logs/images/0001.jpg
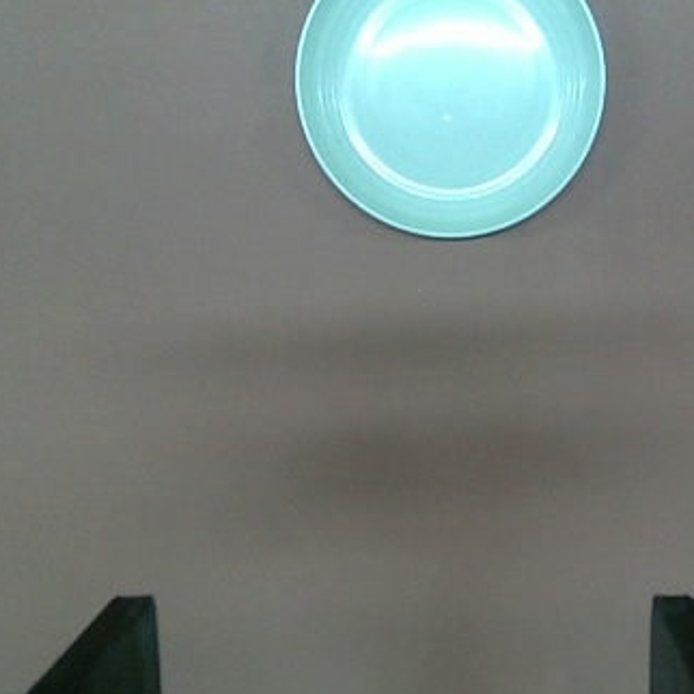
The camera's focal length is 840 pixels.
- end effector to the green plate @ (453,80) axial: 15.7 inches
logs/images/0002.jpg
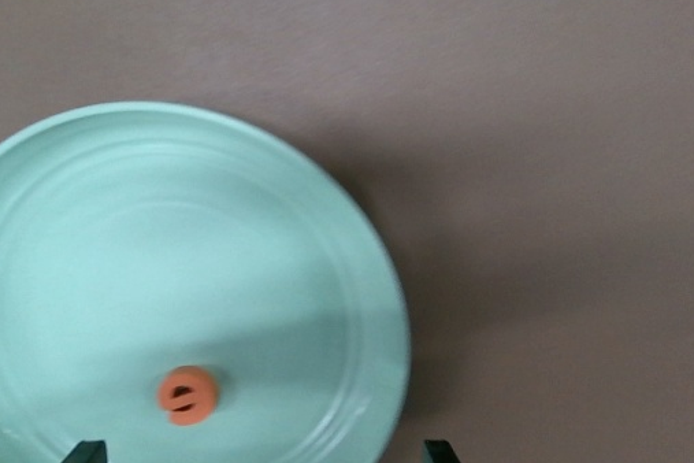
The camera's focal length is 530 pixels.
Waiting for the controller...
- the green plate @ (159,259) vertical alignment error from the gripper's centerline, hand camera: 2.1 inches up
